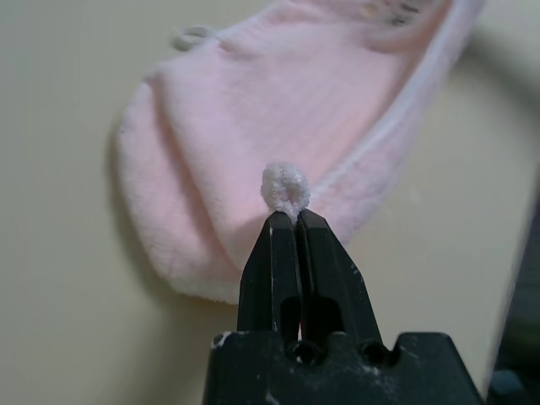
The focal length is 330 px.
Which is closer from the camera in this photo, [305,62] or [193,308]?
[193,308]

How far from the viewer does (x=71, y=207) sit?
17.8 cm

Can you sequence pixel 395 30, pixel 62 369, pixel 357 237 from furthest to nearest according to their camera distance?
pixel 395 30
pixel 357 237
pixel 62 369

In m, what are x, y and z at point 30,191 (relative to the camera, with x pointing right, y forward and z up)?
(-0.130, 0.180, 0.008)

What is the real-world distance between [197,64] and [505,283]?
0.239 m

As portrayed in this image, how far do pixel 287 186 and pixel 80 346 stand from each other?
4.38 inches

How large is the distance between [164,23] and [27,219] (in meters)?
0.212

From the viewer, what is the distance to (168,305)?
15.6 cm

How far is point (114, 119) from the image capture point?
0.718 ft

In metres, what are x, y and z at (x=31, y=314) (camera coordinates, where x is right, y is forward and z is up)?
(-0.104, 0.145, -0.048)

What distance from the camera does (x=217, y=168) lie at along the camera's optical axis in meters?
0.179

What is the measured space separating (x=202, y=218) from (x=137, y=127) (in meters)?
0.073

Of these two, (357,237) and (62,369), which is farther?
(357,237)

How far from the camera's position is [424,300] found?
0.179 m

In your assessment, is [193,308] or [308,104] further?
[308,104]

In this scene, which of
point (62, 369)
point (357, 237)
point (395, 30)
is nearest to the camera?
point (62, 369)

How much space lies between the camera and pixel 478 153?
0.257m

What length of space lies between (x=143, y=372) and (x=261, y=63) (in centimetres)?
21.4

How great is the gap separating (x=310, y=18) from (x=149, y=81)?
0.155m

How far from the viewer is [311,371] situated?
2.30 inches

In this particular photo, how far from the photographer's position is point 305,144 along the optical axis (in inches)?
8.47

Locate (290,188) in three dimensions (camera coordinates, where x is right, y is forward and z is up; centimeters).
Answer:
(0.8, 12.1, 0.6)

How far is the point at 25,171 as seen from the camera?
0.186m
